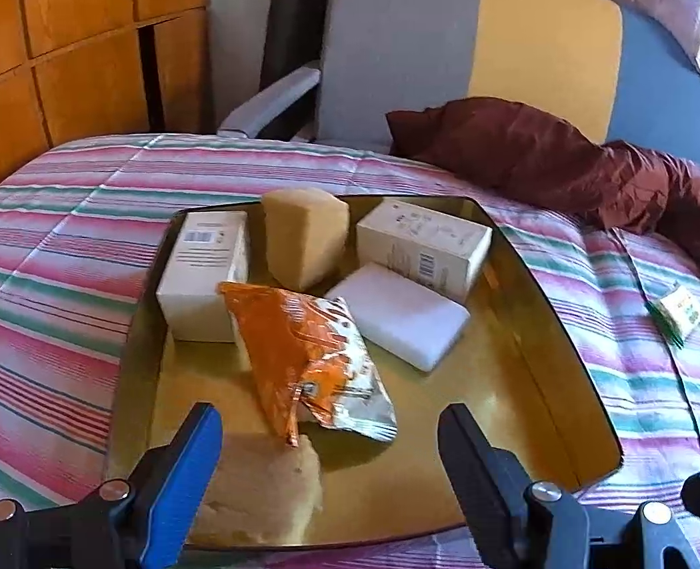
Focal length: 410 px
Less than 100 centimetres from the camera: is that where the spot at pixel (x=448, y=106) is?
yes

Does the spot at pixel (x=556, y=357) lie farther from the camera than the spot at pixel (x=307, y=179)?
no

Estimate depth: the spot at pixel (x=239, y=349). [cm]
28.7

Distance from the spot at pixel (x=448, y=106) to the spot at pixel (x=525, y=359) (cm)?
52.1

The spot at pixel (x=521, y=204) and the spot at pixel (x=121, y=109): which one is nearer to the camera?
spot at pixel (x=521, y=204)

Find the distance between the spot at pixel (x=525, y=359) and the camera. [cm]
29.1

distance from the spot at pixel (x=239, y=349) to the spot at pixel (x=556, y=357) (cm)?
22.4

